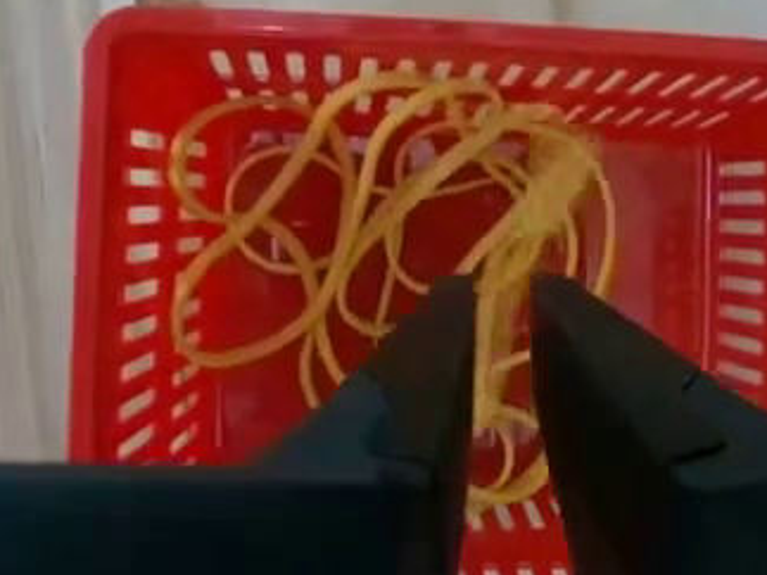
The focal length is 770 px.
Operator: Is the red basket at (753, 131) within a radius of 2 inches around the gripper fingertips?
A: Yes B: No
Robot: B
